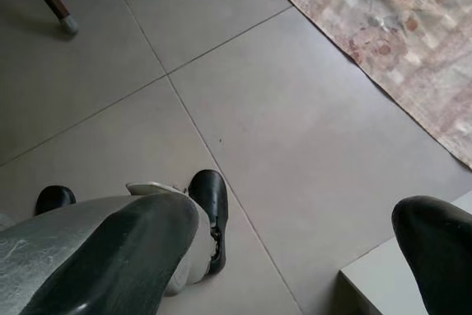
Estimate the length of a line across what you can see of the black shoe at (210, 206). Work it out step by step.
Real span ≈ 18.2 cm
Edge pixels: (202, 170), (224, 262)
Span in pixels = sqrt((224 - 202)^2 + (262 - 170)^2) = 95 px
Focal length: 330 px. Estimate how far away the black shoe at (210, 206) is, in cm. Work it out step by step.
Distance from the camera = focal length * real span / span in pixels = 330 * 18.2 / 95 = 63.2 cm
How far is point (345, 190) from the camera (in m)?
0.667
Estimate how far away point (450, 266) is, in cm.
7.6
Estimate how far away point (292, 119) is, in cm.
66.8
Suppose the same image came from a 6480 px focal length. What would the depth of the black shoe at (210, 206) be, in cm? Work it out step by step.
Distance from the camera = focal length * real span / span in pixels = 6480 * 18.2 / 95 = 1241.4 cm
